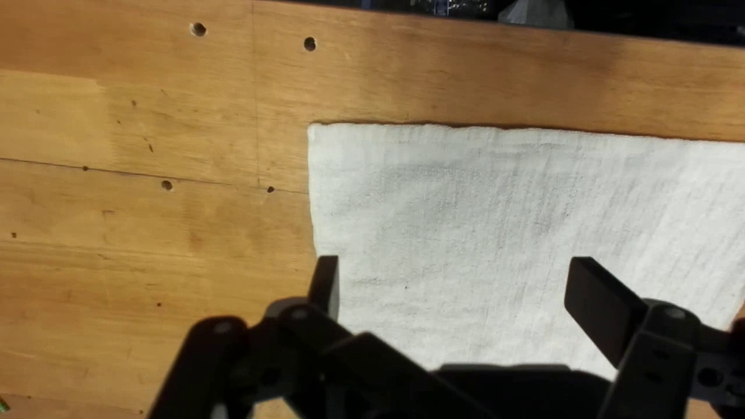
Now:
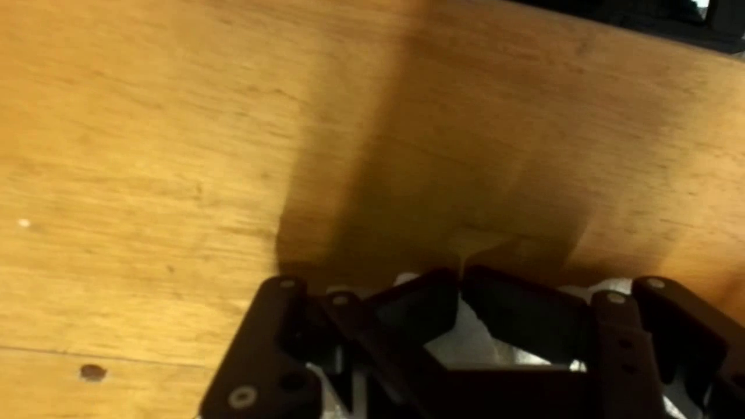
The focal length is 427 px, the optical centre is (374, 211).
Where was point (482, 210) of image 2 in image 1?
[535, 114]
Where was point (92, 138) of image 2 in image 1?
[375, 95]
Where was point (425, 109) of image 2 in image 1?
[506, 71]
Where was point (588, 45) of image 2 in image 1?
[574, 38]
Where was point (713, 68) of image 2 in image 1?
[633, 41]
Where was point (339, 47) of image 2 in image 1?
[471, 50]
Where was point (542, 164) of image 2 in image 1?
[560, 91]
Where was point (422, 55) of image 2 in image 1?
[505, 49]
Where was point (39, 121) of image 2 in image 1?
[357, 90]
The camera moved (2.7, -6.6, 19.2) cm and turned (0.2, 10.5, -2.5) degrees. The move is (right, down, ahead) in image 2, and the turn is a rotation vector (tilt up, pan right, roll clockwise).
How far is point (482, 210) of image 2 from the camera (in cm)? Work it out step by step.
Match in image 1: (535, 114)
Lens distortion: small
With the camera's turn undone = (535, 114) rotated by (-0.2, -10.5, 2.5) degrees = (454, 125)
Disparity in y = 125 − 210 = -85 px
Pixels from centre = 125 − 211 = -86 px
Depth = (focal length × move down − pixels from centre × move ahead) ÷ disparity = (427 × (-6.6) − (-86) × 19.2) ÷ (-85) = (-2818.2 − (-1651.2)) ÷ (-85) = -1167 ÷ (-85) = 13.7 cm
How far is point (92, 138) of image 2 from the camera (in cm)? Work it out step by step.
Match in image 1: (375, 95)
Lens distortion: small
With the camera's turn undone = (375, 95) rotated by (-0.2, -10.5, 2.5) degrees = (301, 93)
Disparity in x = 301 − 92 = 209 px
Pixels from centre = 301 − 374 = -73 px
Depth = (focal length × move right − pixels from centre × move ahead) ÷ disparity = (427 × 2.7 − (-73) × 19.2) ÷ 209 = (1152.9 − (-1401.6)) ÷ 209 = 2554.5 ÷ 209 = 12.2 cm
